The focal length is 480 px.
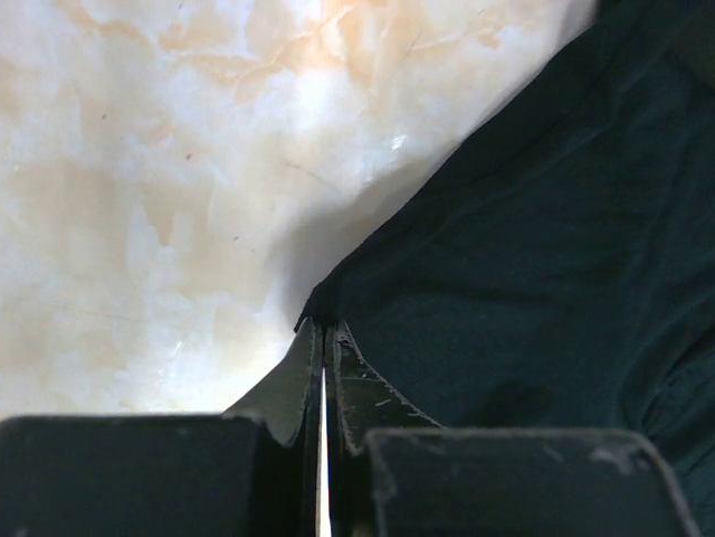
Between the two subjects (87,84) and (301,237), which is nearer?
(87,84)

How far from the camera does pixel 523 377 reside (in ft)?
0.646

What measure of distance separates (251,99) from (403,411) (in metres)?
0.103

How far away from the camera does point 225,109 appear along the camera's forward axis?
14.0 cm

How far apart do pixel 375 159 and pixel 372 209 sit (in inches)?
0.66

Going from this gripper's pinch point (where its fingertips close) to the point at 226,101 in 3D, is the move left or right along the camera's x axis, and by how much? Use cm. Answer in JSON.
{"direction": "left", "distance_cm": 2.9}

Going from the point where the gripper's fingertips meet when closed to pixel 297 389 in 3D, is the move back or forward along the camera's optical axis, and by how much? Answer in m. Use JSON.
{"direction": "back", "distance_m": 0.059}

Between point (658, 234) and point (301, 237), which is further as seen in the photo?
point (658, 234)

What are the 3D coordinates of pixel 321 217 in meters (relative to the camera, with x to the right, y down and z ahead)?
(-0.012, -0.017, 0.159)

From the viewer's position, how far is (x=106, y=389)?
0.510ft

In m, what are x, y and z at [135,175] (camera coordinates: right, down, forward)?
(-0.066, -0.028, 0.138)

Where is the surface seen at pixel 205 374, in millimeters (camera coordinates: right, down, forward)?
(-53, 37, 164)

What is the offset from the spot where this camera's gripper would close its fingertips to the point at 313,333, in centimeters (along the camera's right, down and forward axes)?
(-0.2, -0.2, -2.1)

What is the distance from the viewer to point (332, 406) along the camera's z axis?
0.083 metres

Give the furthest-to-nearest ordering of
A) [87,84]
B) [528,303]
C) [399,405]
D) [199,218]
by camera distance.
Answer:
1. [528,303]
2. [199,218]
3. [87,84]
4. [399,405]

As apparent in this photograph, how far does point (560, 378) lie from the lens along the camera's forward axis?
201 mm

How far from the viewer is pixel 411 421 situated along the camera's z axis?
0.081 m

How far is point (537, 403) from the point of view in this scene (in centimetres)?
20.1

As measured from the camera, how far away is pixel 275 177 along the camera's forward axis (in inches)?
5.94

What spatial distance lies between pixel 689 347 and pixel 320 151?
18.2cm

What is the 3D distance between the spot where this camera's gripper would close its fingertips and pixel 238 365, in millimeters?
39

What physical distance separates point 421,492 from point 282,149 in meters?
0.132

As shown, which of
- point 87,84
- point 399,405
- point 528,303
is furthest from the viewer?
point 528,303

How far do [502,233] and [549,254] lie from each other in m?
0.022

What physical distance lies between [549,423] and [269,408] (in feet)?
0.525

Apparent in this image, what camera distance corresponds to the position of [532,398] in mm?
200

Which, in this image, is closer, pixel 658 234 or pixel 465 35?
pixel 465 35
